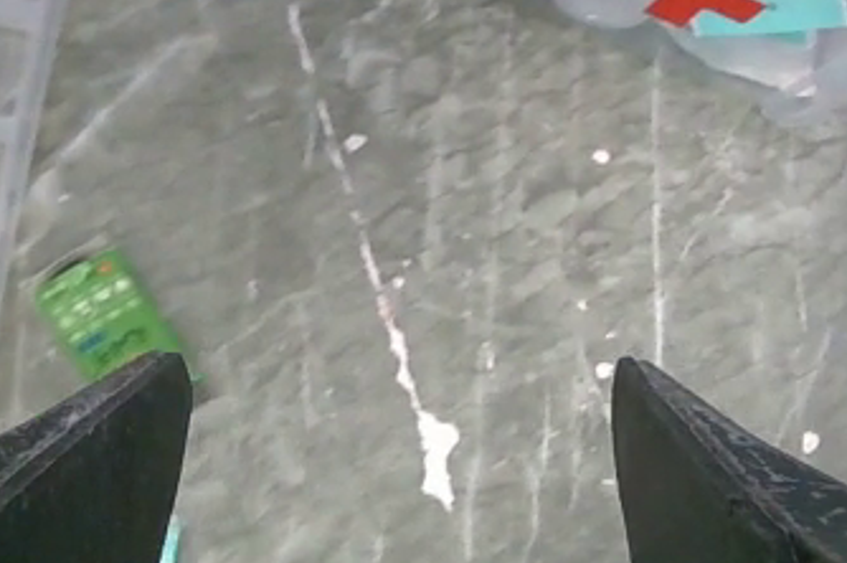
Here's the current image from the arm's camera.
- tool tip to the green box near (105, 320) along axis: 4.8 inches
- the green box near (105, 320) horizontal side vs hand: left
